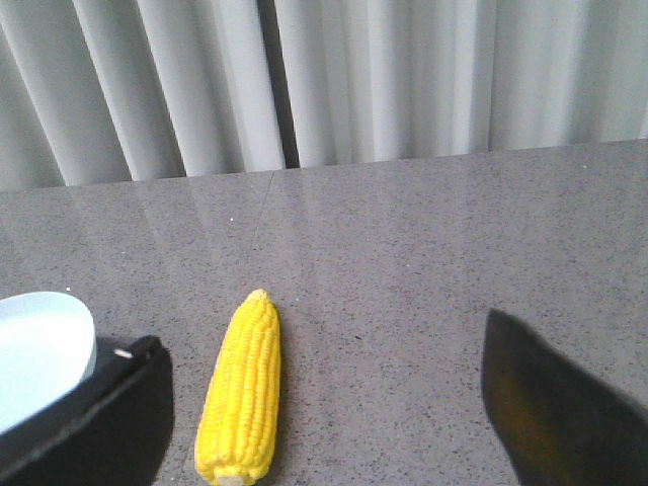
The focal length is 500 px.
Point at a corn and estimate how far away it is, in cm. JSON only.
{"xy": [235, 439], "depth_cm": 31.3}
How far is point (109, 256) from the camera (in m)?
0.597
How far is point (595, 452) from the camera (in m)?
0.074
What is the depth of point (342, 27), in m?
0.663
